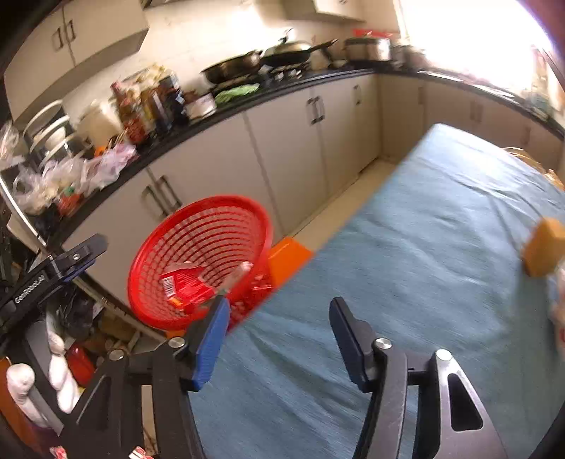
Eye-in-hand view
For pixel (x=189, y=194) and pixel (x=138, y=272), which is farther from the camera?
pixel (x=189, y=194)
Compute the depth of pixel (x=263, y=359) in camera coordinates. Give it in centimetres.
14.3
In this picture, how far from the camera is pixel (x=293, y=254)? Give it in centimetres.
43.3
Tell me whether pixel (x=255, y=419) is closer to the camera than pixel (x=407, y=239). True or false?
true
Checking: how far is pixel (x=284, y=377) from my camera right now? Give it in centimetres.
13.1
For the log: distance between pixel (x=407, y=239) and pixel (x=284, y=377)? Give it in centimetres.
16.4
